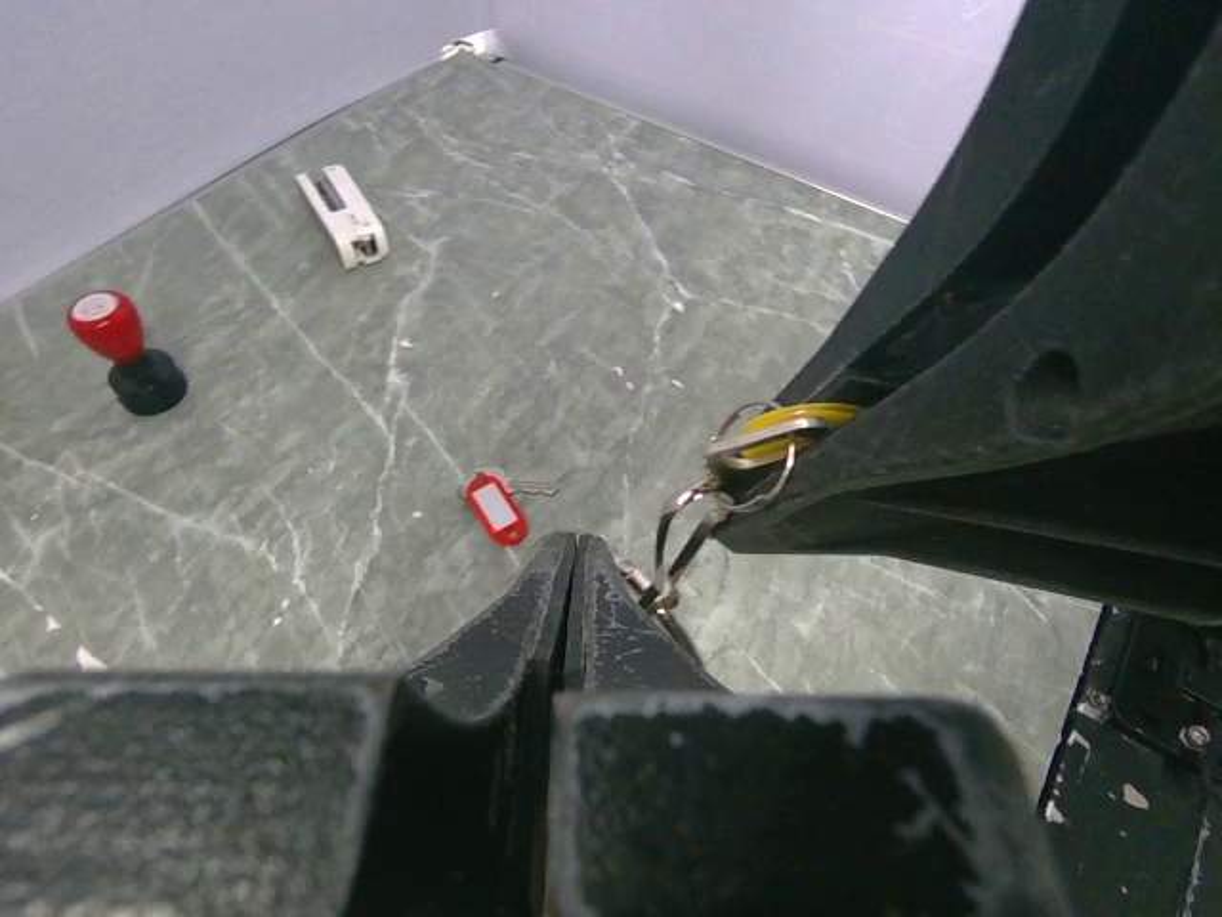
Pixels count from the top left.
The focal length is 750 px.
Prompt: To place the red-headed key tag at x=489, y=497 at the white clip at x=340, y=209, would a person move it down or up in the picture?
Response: Up.

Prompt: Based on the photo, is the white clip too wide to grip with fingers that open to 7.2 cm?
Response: No.

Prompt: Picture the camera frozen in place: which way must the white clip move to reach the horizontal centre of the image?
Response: Right.

